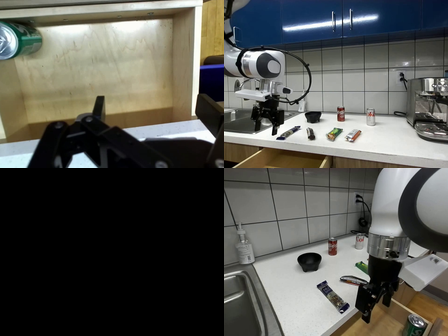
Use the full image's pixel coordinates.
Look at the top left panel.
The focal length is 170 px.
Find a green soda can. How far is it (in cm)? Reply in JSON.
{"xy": [10, 40], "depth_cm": 25.1}
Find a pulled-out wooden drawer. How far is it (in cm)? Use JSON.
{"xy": [96, 58], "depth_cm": 37.3}
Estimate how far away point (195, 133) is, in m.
0.263
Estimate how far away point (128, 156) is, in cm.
7.5
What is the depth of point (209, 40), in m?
1.107
